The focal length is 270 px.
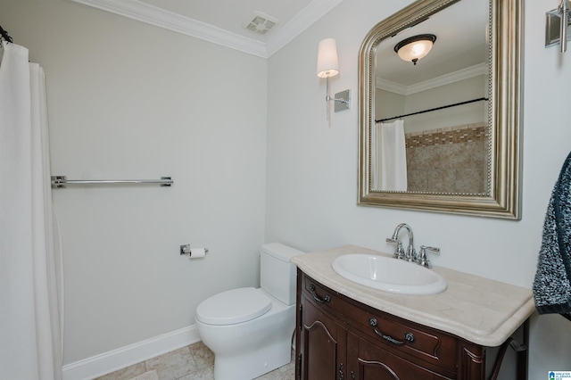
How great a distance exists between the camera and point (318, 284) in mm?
1165

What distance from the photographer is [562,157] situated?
2.90ft

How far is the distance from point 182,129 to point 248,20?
961 mm

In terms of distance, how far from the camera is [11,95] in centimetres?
132

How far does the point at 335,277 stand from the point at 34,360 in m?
1.56

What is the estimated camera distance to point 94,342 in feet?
5.71

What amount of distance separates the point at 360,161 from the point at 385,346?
0.95m

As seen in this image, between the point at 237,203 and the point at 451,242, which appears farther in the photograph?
the point at 237,203

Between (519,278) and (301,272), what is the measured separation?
857 millimetres

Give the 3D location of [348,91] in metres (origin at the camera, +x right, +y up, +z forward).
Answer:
(0.38, 0.60, 1.61)

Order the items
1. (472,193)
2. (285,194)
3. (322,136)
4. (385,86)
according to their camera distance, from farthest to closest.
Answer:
(285,194) > (322,136) > (385,86) > (472,193)

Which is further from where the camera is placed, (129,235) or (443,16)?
(129,235)

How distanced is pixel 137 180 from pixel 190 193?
14.6 inches

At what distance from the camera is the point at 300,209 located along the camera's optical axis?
201cm

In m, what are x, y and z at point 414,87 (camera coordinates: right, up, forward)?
(0.65, 0.51, 1.34)

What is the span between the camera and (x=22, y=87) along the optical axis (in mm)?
1354

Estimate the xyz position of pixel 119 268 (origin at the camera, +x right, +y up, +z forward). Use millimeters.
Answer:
(-1134, -535, 1823)

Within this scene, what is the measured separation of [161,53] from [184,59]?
155 millimetres

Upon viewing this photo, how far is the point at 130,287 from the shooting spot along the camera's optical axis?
1.86 m

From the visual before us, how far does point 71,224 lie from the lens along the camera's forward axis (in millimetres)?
1677

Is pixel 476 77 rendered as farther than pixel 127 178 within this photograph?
No

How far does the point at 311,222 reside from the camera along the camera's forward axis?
1907 mm

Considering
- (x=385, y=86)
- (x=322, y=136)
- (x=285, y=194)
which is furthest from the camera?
(x=285, y=194)
